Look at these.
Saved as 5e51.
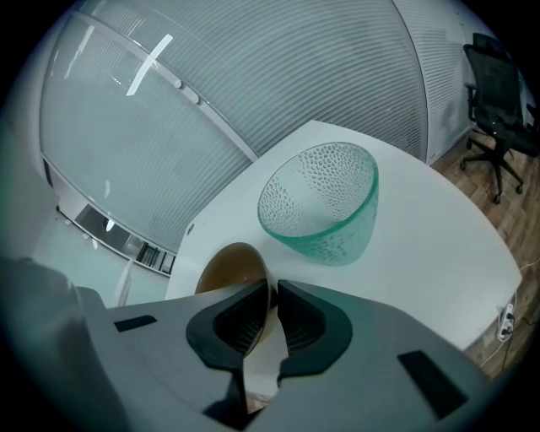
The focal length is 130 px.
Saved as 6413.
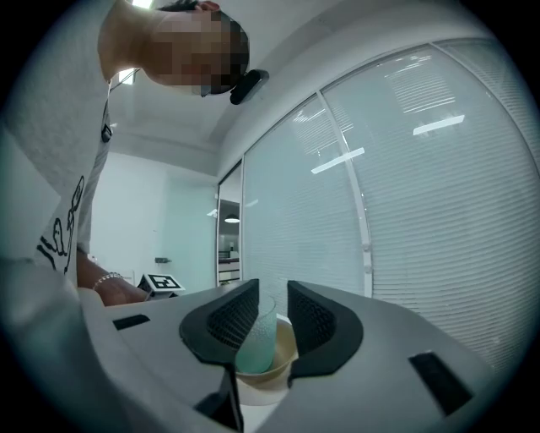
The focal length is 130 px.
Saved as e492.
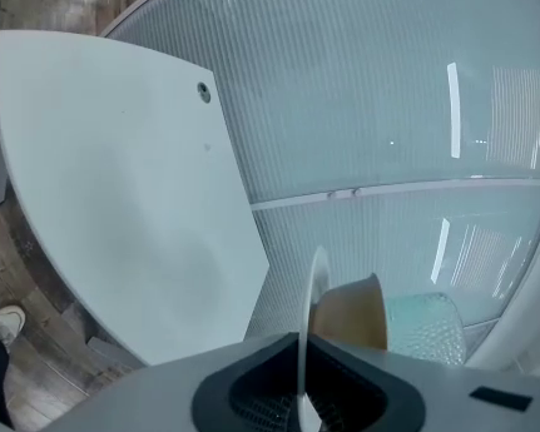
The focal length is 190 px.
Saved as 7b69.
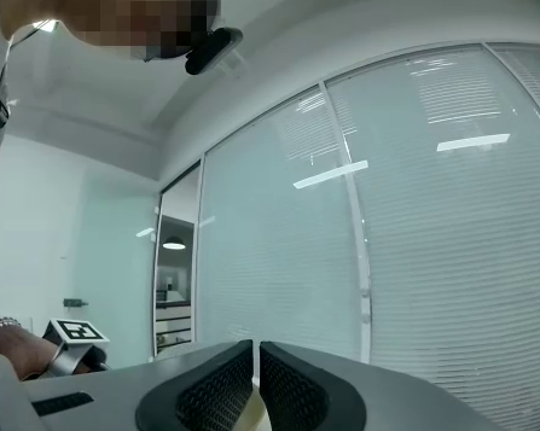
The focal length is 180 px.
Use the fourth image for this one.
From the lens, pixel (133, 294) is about 1414 millimeters away.
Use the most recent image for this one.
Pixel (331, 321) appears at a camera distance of 632 millimeters.
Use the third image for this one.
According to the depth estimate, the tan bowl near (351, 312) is 96 millimeters from the camera.
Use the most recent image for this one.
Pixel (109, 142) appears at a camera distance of 1672 millimeters.
